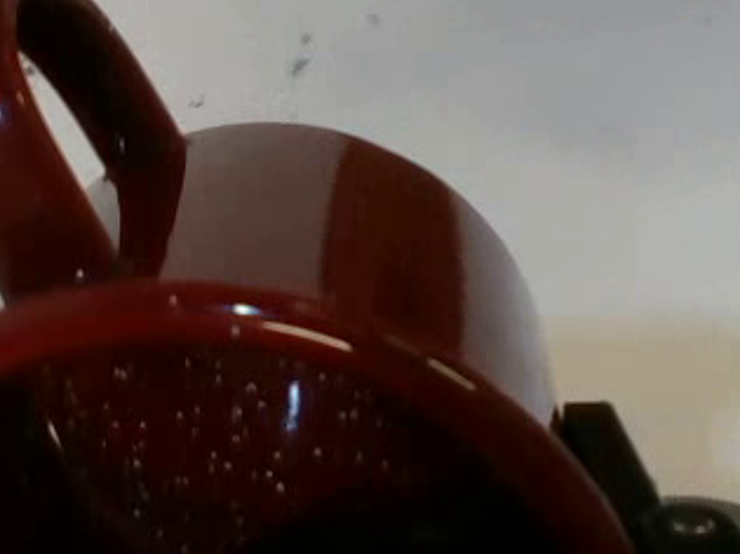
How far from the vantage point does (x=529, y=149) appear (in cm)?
42.3

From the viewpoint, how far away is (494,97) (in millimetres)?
427

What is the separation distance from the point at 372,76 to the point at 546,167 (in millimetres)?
62

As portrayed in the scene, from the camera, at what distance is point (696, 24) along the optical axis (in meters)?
0.411

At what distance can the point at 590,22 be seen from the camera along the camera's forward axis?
420 mm

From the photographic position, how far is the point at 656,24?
0.415 meters

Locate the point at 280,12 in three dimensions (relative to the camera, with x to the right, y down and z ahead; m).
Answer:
(-0.028, -0.084, 0.448)

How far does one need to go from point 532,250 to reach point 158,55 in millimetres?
138

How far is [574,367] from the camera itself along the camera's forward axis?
41.7cm

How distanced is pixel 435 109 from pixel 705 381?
4.42 inches

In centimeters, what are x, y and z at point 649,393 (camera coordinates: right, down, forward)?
(7.9, 3.3, 41.1)

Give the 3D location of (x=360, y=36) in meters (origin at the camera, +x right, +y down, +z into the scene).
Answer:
(-0.003, -0.075, 0.440)

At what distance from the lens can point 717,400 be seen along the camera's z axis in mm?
406

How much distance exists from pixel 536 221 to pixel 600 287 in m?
0.027

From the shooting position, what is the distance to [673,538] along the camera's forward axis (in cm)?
13.8

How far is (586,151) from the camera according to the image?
419mm

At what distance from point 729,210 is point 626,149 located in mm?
34
